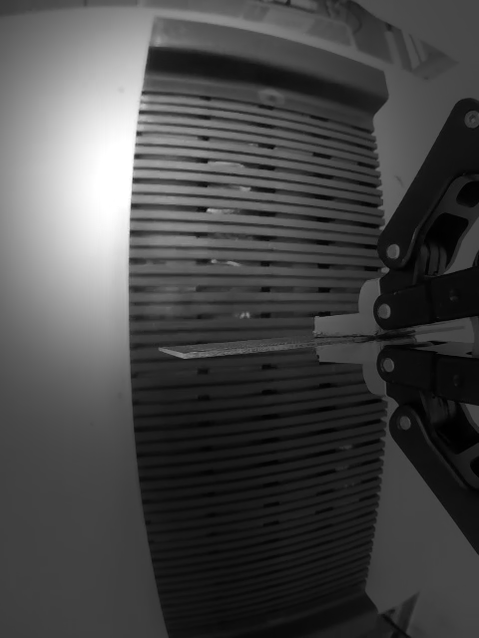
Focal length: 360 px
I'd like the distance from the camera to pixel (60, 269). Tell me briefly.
Pixel (60, 269) has a depth from the camera of 19.7 centimetres.
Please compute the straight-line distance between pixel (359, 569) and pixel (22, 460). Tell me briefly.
Straight-line distance, pixel (359, 569) to pixel (22, 460): 27.4 centimetres.
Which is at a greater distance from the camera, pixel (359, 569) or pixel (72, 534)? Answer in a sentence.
Comparing pixel (72, 534) and pixel (359, 569), the more distant object is pixel (359, 569).
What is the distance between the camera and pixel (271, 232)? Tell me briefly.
The photo places pixel (271, 232) at a depth of 21.7 centimetres.
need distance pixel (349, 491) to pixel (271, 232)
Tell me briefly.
The straight-line distance between pixel (349, 491) and pixel (271, 232) is 19.2 centimetres.
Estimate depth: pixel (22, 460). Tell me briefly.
Measured from the camera, pixel (22, 460) is 18.7 centimetres away.
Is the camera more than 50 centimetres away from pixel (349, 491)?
No
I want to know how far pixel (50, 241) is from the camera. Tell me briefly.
Judging by eye, pixel (50, 241) is 19.5 centimetres from the camera.
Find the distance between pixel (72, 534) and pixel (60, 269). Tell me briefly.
As the crow flies, pixel (72, 534) to pixel (60, 269) is 17.8 centimetres.
